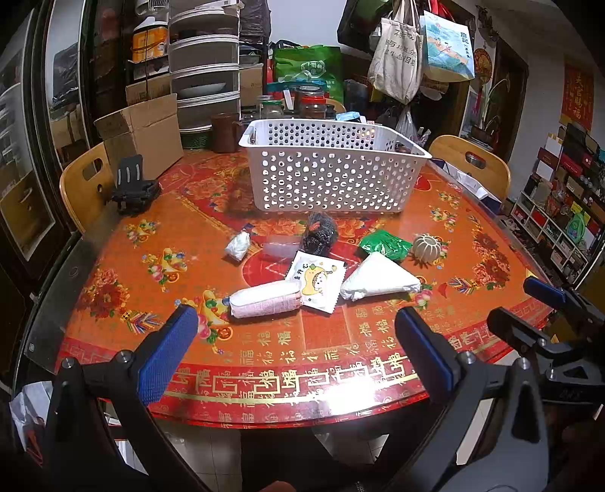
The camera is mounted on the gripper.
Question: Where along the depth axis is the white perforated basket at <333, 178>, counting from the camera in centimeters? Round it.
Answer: 33 cm

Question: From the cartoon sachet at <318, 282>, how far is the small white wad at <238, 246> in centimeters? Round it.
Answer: 11 cm

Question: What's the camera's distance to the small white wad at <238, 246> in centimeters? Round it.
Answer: 29 cm

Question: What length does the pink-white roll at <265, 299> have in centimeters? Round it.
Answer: 7 cm

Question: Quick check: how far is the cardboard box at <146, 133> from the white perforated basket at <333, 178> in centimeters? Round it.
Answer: 44 cm

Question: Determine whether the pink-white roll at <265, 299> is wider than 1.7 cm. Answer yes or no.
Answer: yes

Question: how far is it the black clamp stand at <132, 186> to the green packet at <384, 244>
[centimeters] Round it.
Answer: 47 cm

